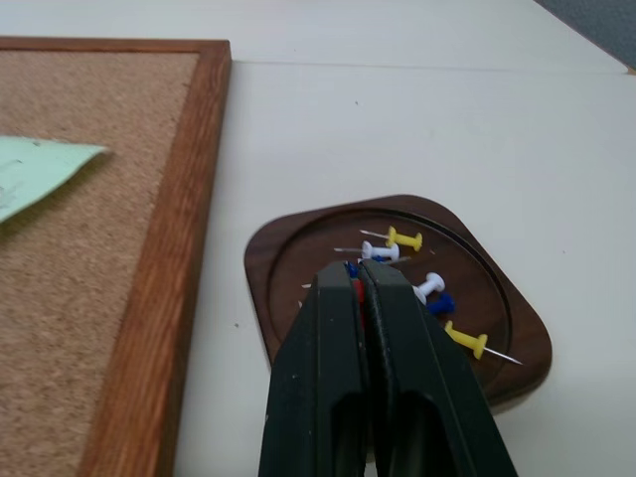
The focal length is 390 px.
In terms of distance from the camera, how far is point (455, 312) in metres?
0.130

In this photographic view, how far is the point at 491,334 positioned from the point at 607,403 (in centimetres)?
4.0

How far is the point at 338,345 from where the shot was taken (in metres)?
0.064

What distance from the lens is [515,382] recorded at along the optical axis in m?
0.113

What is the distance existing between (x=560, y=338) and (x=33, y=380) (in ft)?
0.541

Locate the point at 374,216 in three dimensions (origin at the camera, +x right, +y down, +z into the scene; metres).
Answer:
(0.025, -0.009, 0.160)

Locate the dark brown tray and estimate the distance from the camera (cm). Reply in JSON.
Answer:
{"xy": [298, 249], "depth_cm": 14.4}

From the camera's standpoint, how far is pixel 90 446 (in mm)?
94

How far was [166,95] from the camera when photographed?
21.5cm

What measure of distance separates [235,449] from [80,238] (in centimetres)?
9.3

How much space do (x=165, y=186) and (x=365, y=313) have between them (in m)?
0.114

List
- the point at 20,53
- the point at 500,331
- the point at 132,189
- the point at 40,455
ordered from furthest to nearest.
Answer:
1. the point at 20,53
2. the point at 132,189
3. the point at 500,331
4. the point at 40,455

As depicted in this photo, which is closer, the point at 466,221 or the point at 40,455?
the point at 40,455

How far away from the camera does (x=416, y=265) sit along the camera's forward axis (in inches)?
5.62

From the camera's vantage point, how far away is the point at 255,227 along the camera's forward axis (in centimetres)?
16.2

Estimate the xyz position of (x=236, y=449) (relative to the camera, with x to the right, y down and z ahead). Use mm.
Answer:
(-21, 56, 103)

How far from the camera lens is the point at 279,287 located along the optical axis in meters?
0.131

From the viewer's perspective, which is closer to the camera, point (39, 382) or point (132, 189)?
point (39, 382)
